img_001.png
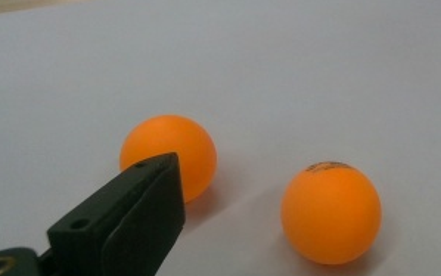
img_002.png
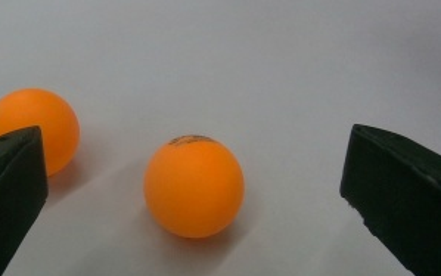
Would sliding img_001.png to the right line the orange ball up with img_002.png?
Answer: no
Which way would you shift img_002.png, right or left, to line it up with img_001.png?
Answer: right
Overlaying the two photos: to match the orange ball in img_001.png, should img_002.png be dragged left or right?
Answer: right
